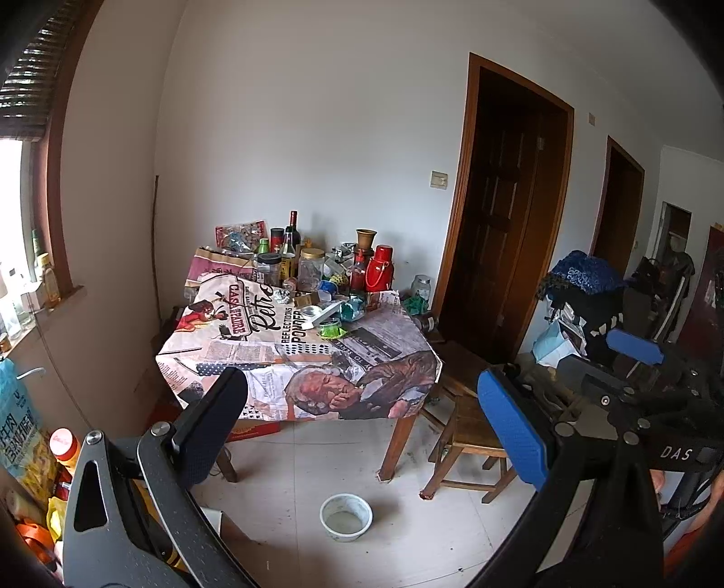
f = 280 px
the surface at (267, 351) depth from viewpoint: 0.682 m
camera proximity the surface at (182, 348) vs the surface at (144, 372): the surface at (182, 348)
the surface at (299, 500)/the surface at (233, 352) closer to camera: the surface at (233, 352)
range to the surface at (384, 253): 1.012 m
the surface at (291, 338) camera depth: 0.753 m
